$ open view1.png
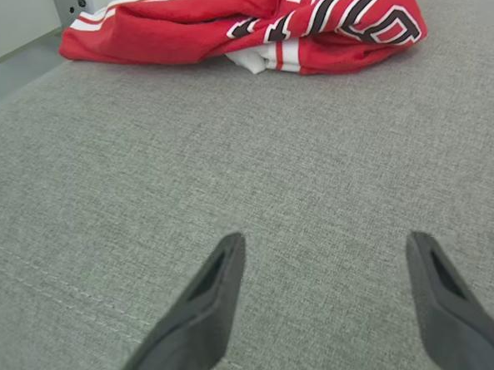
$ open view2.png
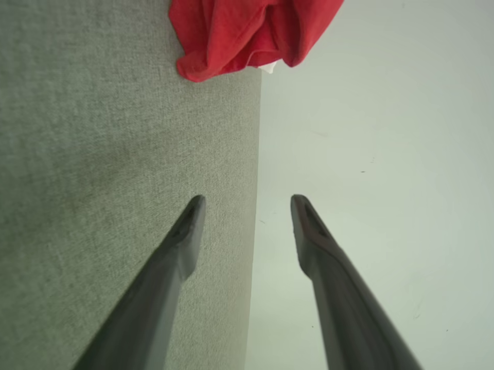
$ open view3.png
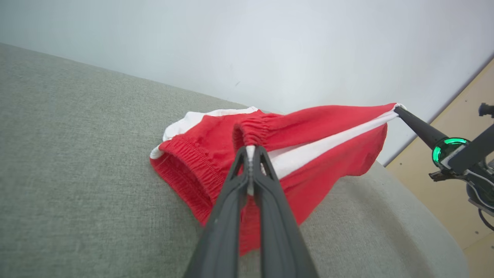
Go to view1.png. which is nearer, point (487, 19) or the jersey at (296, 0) the jersey at (296, 0)
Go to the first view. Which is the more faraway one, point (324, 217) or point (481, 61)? point (481, 61)
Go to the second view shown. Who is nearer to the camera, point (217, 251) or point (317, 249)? point (317, 249)
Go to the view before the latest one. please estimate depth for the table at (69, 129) 8.5 centimetres
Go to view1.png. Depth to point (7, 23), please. 78.3 centimetres
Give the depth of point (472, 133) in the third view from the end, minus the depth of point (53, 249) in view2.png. 11.2 centimetres
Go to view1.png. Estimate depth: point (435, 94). 22.3 centimetres
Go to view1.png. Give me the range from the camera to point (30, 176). 22.1 centimetres
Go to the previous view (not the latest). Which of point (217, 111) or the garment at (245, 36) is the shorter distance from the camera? the garment at (245, 36)
